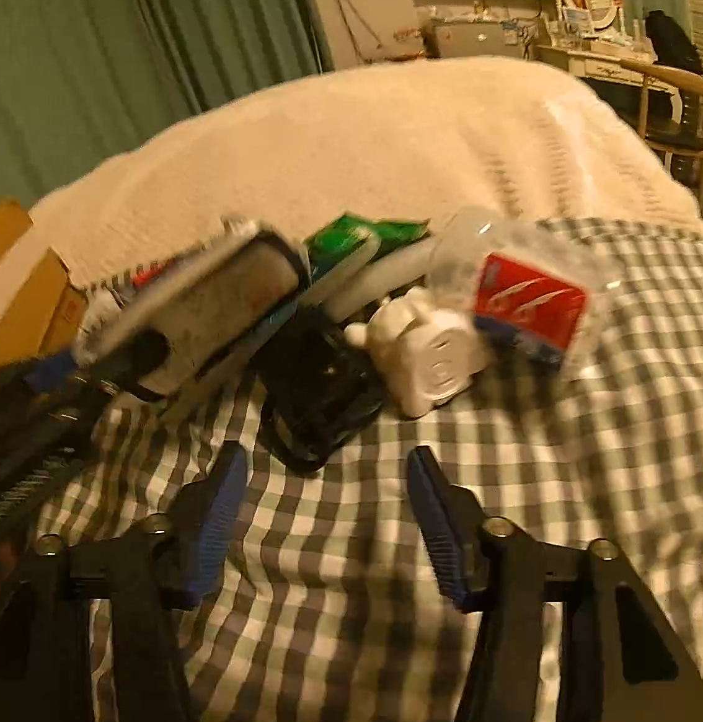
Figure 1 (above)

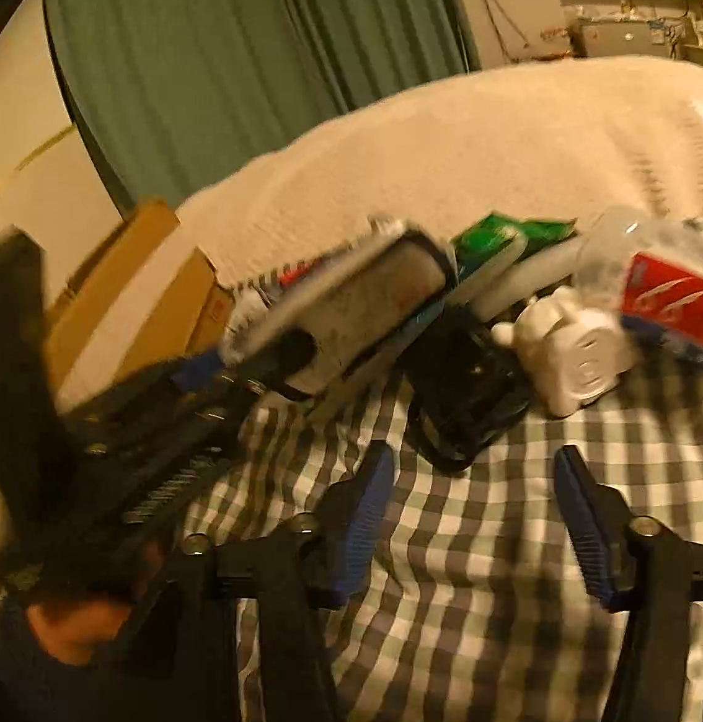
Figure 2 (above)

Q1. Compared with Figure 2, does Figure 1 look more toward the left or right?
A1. Right

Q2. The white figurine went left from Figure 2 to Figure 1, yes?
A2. Yes

